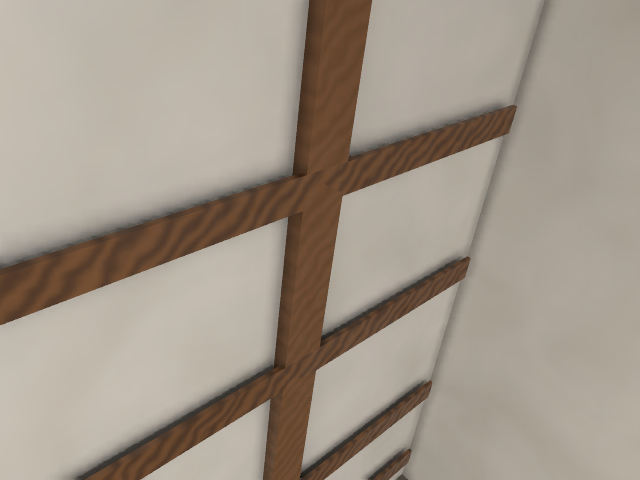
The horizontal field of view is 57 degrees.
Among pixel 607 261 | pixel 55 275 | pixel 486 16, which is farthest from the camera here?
pixel 607 261

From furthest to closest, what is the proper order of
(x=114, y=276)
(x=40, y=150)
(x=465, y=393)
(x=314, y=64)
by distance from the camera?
(x=465, y=393) > (x=314, y=64) > (x=114, y=276) > (x=40, y=150)

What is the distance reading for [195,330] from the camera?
40.19 inches

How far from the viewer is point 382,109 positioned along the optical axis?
1.105 m

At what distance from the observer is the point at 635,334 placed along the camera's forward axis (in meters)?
1.438

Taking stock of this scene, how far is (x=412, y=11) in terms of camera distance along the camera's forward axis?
1.034 meters

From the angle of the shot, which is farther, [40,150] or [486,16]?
[486,16]

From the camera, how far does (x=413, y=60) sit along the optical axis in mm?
1102

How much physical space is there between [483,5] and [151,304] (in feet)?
2.843

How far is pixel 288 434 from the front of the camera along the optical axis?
4.513ft

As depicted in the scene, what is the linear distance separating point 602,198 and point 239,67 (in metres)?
0.979

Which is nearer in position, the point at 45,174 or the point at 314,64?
the point at 45,174

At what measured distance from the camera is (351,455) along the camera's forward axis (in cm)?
172.3

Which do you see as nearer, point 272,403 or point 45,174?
point 45,174

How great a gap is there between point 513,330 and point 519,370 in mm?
129

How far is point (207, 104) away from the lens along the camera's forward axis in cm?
81.5

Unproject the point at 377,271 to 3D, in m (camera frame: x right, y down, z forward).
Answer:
(0.136, 0.075, 1.386)

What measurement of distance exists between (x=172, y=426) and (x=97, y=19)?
747mm

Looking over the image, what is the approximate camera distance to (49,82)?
0.650 metres

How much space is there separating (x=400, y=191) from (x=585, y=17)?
56.2 cm

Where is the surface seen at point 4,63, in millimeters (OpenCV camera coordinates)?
(-328, -183, 609)

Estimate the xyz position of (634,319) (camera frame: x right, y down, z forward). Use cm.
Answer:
(76.6, 19.4, 142.8)

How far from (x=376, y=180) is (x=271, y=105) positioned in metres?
0.314
